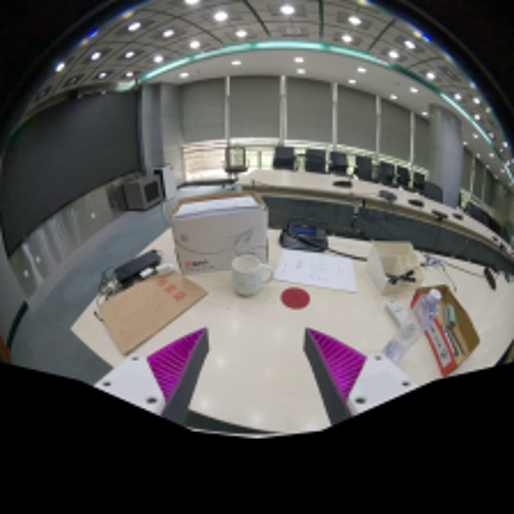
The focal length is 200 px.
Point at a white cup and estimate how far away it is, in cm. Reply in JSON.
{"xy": [248, 283], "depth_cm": 57.0}
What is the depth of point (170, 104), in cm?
334.9
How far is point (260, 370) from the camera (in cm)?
40.4
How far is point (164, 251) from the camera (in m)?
0.82
